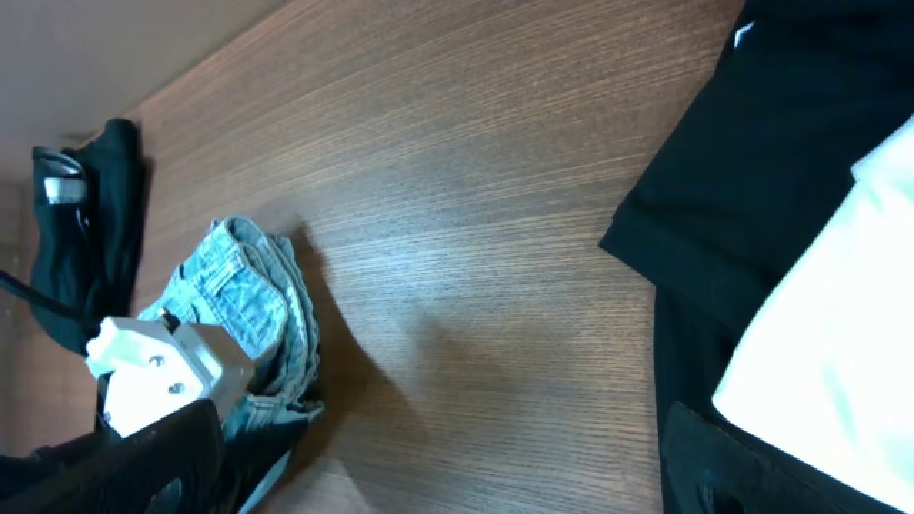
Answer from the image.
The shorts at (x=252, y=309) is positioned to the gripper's left.
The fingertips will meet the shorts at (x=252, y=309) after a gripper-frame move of 141 mm to the left, 96 mm down and 203 mm forward.
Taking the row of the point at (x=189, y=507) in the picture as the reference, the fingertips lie above it.
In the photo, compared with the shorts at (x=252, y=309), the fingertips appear lower.
